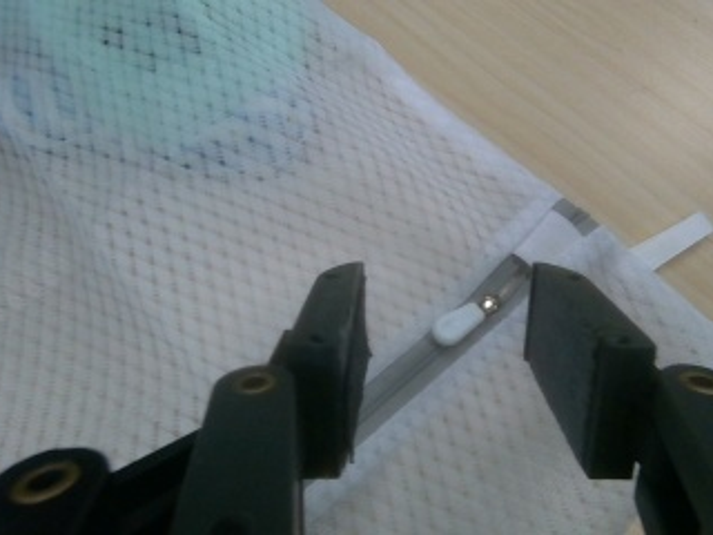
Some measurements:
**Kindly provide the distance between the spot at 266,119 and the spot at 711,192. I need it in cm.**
Best guess: 19.0 cm.

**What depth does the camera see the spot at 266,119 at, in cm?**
About 20.8 cm from the camera.

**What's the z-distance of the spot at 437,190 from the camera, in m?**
Maybe 0.197 m.

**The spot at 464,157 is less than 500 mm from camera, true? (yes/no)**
Yes.

